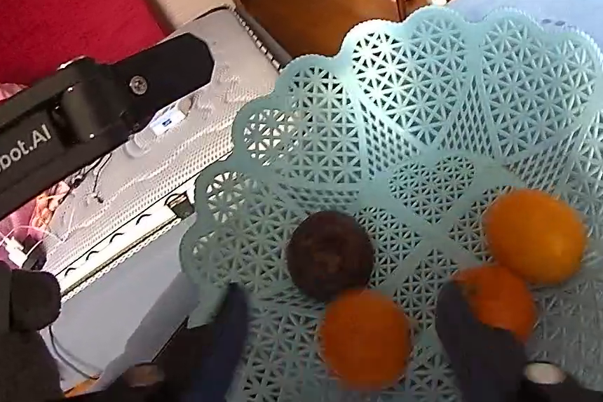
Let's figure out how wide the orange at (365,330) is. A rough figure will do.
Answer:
~35 millimeters.
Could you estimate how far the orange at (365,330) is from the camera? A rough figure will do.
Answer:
~152 millimeters.
